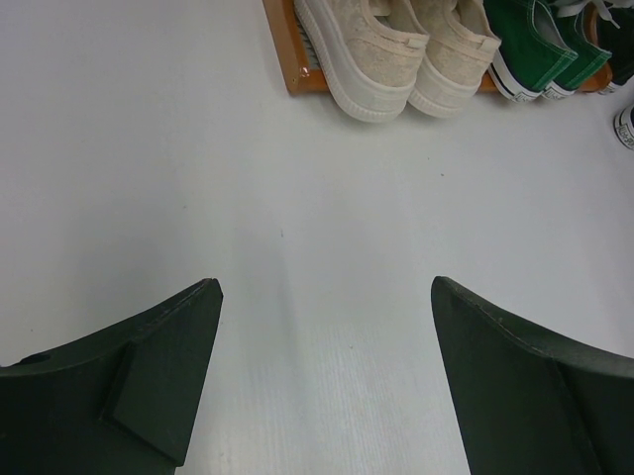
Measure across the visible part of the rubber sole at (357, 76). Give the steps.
Physical size ≈ 12.9 cm
Endpoints: (304, 27), (397, 114)
Apparent size = sqrt((397 - 304)^2 + (114 - 27)^2) = 127 px
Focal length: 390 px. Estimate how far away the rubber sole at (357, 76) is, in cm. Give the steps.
Depth = focal length * physical size / apparent size = 390 * 12.9 / 127 = 39.6 cm
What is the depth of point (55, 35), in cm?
33.4
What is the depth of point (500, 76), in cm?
46.8
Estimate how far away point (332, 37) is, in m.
0.36
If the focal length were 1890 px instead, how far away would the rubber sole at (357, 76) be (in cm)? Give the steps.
Depth = focal length * physical size / apparent size = 1890 * 12.9 / 127 = 192.0 cm
